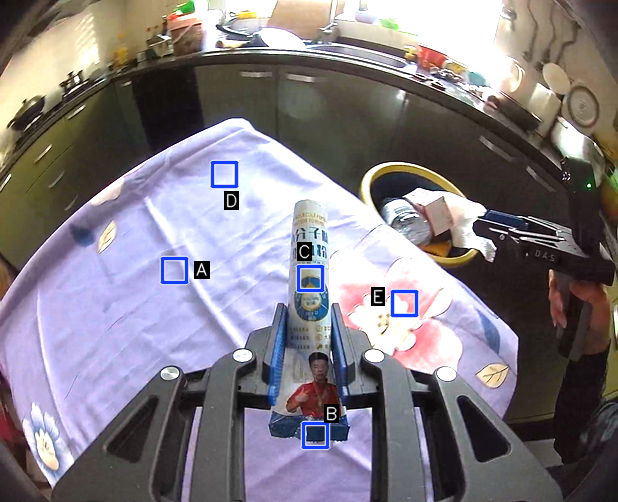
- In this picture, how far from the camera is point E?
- 213 mm.
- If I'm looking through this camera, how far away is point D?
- 296 mm.
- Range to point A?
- 215 mm.
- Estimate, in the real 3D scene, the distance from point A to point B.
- 205 mm.
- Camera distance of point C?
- 103 mm.
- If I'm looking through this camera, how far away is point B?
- 72 mm.
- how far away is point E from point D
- 270 mm.
